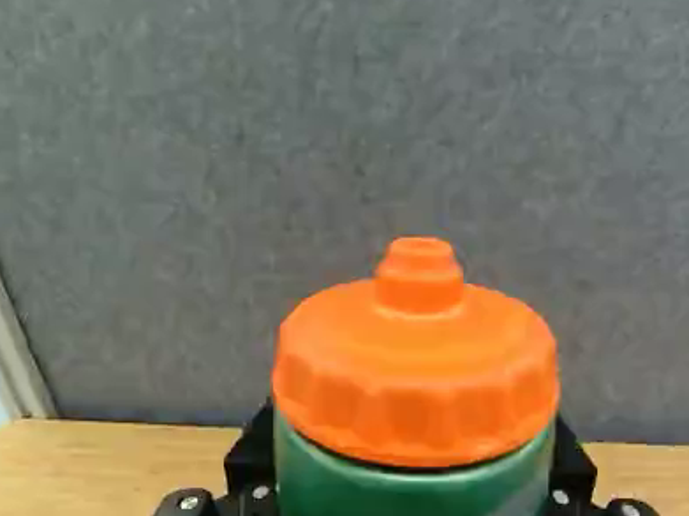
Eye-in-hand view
Q: From this vantage point, how far off is point column 561, row 132?
A: Approximately 341 mm
Q: Is the green bottle at column 404, row 511 farther from the camera than point column 688, row 428, or is it the other way around? It may not be in the frame, in which case answer "can't see it".
A: Point column 688, row 428
Q: Need depth of point column 30, row 245 from the camera.
A: Approximately 453 mm
